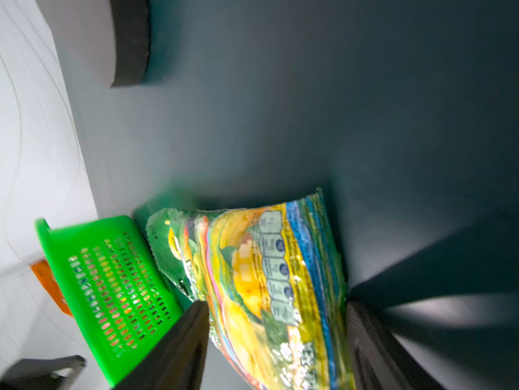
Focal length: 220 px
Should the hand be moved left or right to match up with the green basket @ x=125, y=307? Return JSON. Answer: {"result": "left"}
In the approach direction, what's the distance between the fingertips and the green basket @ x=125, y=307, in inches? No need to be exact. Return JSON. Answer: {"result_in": 5}
